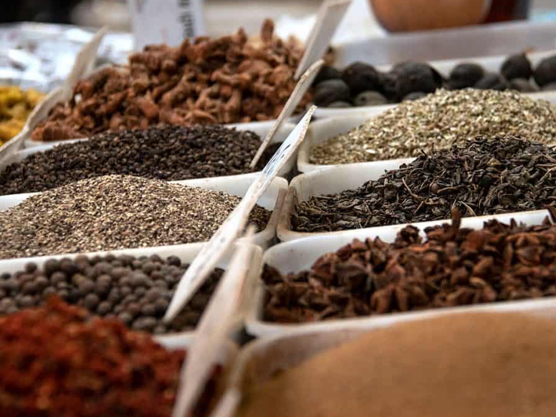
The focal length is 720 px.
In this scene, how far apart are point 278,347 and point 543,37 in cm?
253

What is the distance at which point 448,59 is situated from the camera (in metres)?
3.04

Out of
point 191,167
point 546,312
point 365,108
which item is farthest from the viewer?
point 365,108

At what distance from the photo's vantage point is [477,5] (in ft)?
10.2

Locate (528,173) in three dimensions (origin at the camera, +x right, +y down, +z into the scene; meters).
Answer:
(0.55, -0.08, 1.58)

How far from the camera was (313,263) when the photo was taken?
1401 millimetres

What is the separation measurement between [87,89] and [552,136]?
1.46 m

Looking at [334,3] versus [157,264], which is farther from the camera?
[334,3]

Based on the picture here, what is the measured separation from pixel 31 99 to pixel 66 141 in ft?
1.71

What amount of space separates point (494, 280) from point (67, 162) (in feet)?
3.97

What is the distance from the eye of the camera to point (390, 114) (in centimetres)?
209

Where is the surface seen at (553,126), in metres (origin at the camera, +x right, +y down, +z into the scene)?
(0.75, -0.22, 1.93)

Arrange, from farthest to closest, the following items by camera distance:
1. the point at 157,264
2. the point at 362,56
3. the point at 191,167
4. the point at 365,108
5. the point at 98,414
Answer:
1. the point at 362,56
2. the point at 365,108
3. the point at 191,167
4. the point at 157,264
5. the point at 98,414

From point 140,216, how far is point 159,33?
1.42 metres

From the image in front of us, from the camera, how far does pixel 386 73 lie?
2605 millimetres

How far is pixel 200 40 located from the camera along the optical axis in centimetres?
249

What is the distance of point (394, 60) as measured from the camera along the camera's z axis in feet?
10.1

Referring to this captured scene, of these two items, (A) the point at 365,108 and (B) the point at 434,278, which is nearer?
(B) the point at 434,278

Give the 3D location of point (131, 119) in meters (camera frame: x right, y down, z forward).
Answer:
(-0.46, -0.28, 2.26)

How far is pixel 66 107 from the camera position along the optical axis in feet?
7.96

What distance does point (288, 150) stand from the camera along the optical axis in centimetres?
139

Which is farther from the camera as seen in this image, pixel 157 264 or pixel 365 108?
pixel 365 108

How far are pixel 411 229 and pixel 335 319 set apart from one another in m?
0.29
